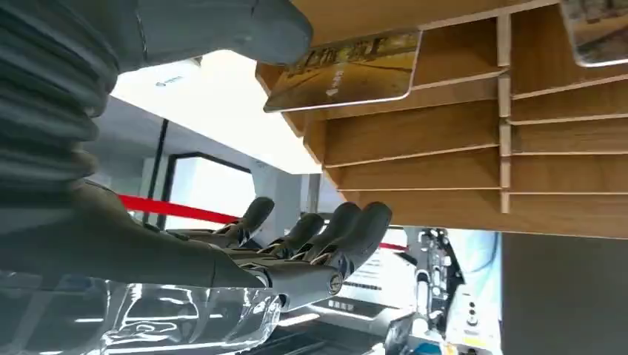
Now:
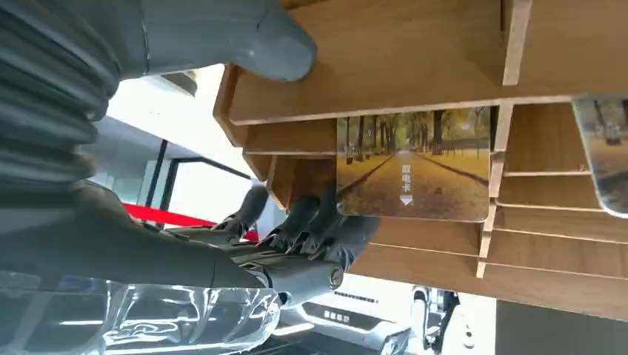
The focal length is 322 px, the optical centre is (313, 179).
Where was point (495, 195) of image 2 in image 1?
[507, 114]
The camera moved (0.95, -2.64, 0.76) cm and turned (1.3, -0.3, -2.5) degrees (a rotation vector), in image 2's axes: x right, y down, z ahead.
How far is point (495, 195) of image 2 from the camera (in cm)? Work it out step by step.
In image 1: (507, 114)
Lens distortion: small
Without the rotation = (507, 114) rotated by (-1.3, 0.3, 2.5) degrees = (511, 130)
Shift in y = 130 - 195 = -65 px
Pixels from centre = 130 - 179 = -49 px
Depth = (focal length · move down - pixels from centre · move ahead) / shift = (322 · (-2.64) - (-49) · 0.76) / (-65) = (-850.08 - (-37.24)) / (-65) = -812.84 / (-65) = 12.5 cm
